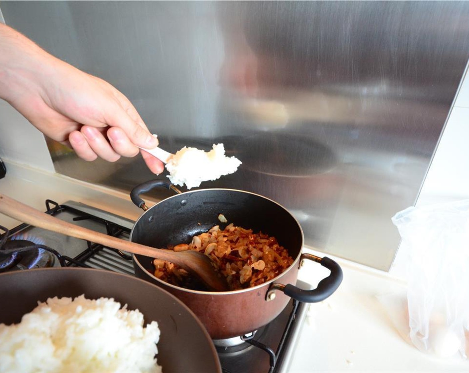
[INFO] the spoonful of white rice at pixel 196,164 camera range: 53cm
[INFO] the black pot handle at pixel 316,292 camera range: 42cm
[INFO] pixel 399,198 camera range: 55cm
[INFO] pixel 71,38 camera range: 68cm
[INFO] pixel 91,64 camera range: 69cm
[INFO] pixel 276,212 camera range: 59cm
